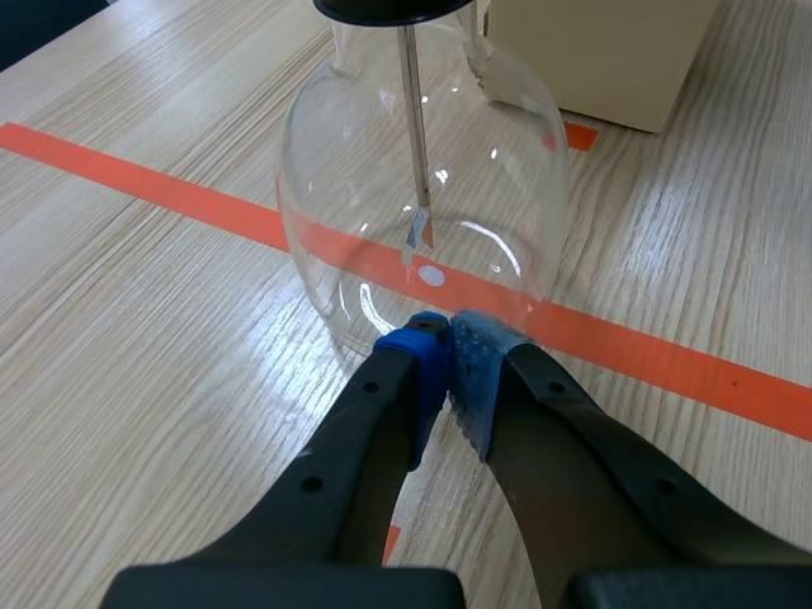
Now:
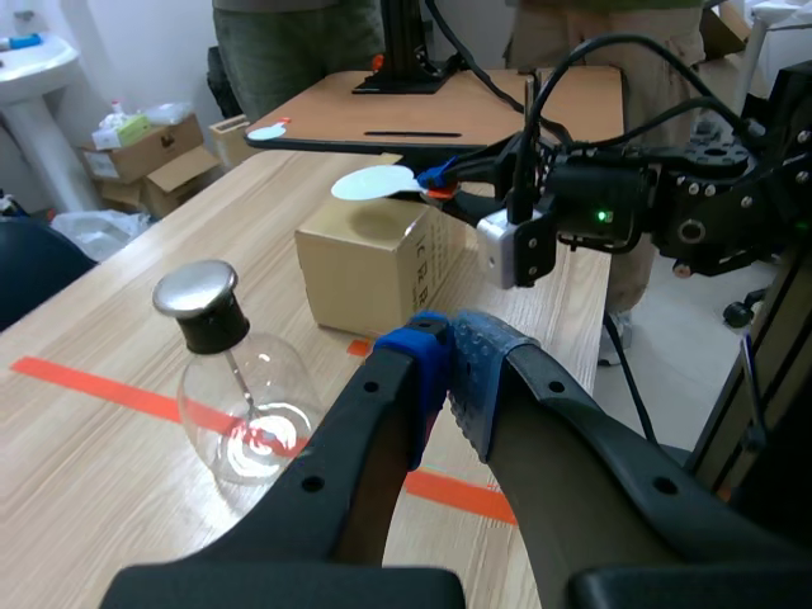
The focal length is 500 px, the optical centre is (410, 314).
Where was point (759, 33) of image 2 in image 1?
out of view
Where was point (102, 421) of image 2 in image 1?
[126, 231]
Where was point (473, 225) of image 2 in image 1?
out of view
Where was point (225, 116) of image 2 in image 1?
out of view
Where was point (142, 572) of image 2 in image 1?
on the gripper
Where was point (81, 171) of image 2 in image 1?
out of view
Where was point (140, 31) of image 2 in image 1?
out of view
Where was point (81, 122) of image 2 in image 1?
out of view
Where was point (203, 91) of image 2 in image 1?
out of view
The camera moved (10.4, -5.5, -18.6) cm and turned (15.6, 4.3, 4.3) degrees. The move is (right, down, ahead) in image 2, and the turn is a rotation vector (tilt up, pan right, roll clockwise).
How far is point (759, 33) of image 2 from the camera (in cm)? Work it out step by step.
Same point in image 1: out of view, so can't triangulate
Depth by eye ≈ 155.3 cm
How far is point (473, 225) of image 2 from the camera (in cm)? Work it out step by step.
Same point in image 1: out of view, so can't triangulate
Depth by eye ≈ 39.1 cm
